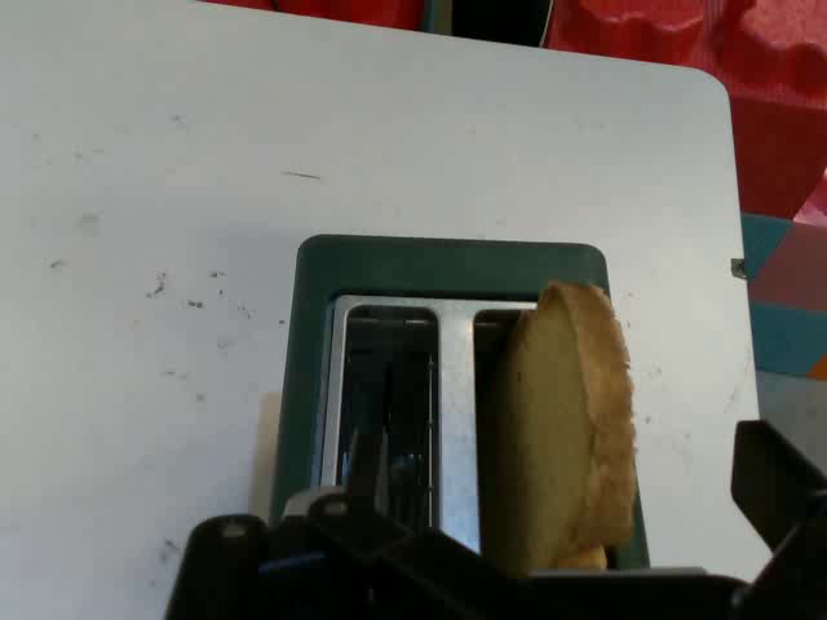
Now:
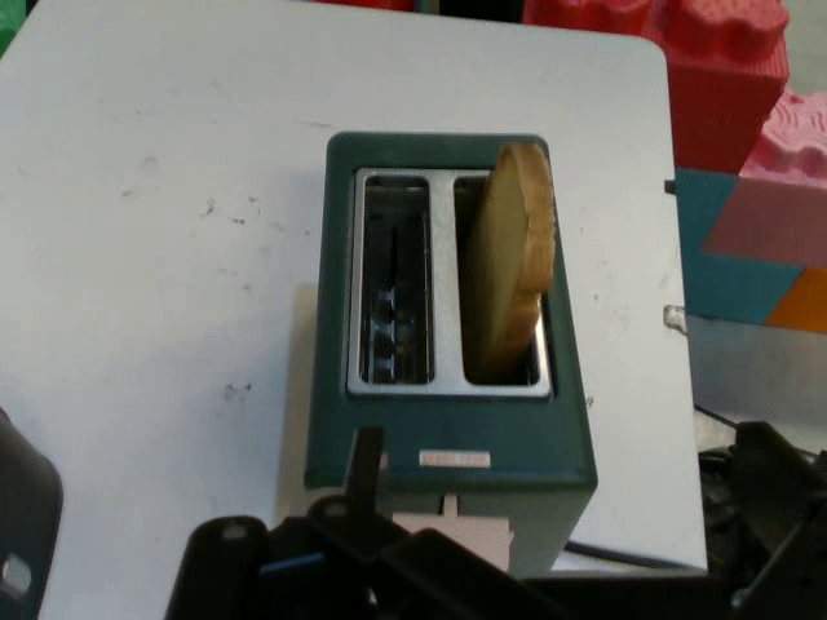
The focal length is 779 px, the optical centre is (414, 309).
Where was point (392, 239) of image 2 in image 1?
[384, 375]
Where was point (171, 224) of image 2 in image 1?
[108, 306]
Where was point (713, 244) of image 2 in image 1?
[757, 291]
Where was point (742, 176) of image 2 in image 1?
[797, 221]
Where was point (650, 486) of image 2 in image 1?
out of view
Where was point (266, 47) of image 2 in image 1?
[242, 73]
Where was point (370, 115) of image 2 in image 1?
[366, 164]
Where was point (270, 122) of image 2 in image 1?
[242, 170]
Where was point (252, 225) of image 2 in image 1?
[212, 309]
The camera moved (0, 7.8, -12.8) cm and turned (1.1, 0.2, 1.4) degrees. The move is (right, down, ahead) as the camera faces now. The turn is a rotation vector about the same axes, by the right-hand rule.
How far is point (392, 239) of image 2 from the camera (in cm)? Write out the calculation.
Match in image 1: (384, 375)
Lens distortion: small
Corrected for the turn = (384, 375) rotated by (-1.1, -0.2, -1.4) degrees = (383, 391)
Shift in y = 391 - 239 = 152 px
Pixels from centre = 391 - 309 = 82 px
Depth = (focal length × move down - pixels from centre × move ahead) / shift = (779 × 7.8 - 82 × (-12.8)) / 152 = (6076.2 - (-1049.6)) / 152 = 7125.8 / 152 = 46.9 cm
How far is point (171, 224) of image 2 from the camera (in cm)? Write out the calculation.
Match in image 1: (108, 306)
Lens distortion: small
Corrected for the turn = (108, 306) rotated by (-1.1, -0.2, -1.4) degrees = (105, 328)
Shift in y = 328 - 224 = 104 px
Pixels from centre = 328 - 309 = 19 px
Depth = (focal length × move down - pixels from centre × move ahead) / shift = (779 × 7.8 - 19 × (-12.8)) / 104 = (6076.2 - (-243.2)) / 104 = 6319.4 / 104 = 60.8 cm
